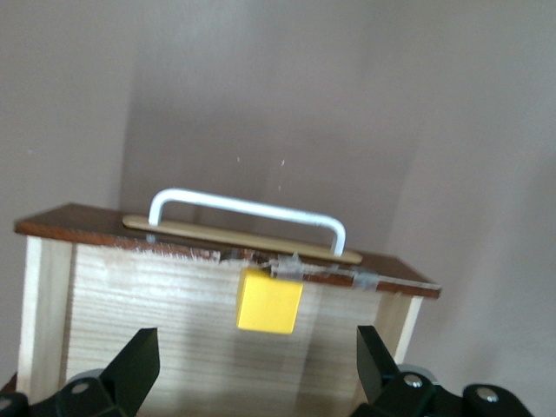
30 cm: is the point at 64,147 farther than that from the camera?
Yes
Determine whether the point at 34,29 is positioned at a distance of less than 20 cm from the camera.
No
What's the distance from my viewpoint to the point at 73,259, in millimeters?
About 293 mm
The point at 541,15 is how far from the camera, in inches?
About 16.0 in
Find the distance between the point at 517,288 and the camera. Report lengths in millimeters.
About 509 mm
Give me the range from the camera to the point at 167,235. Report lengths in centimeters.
About 25.7 cm
